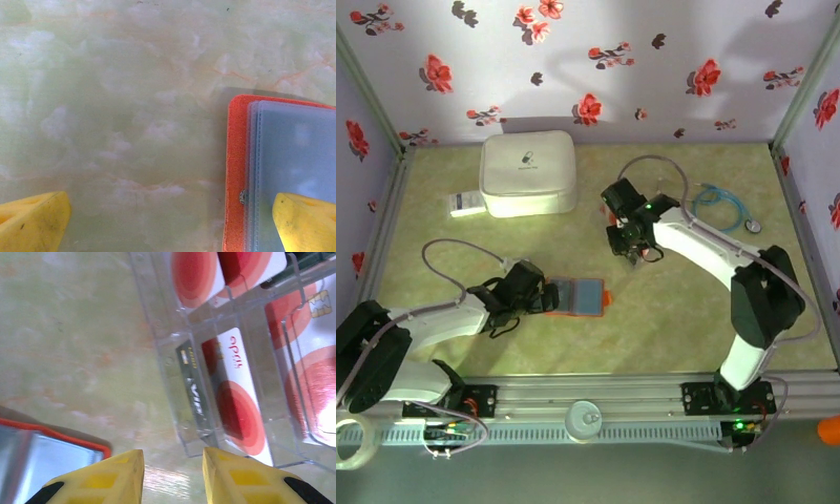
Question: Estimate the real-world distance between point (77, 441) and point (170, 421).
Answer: 9.2 cm

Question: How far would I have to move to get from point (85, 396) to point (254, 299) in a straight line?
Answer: 16.4 cm

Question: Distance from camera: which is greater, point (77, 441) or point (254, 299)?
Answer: point (77, 441)

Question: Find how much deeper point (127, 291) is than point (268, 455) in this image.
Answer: 6.9 cm

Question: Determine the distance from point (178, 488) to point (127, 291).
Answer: 19.5 cm

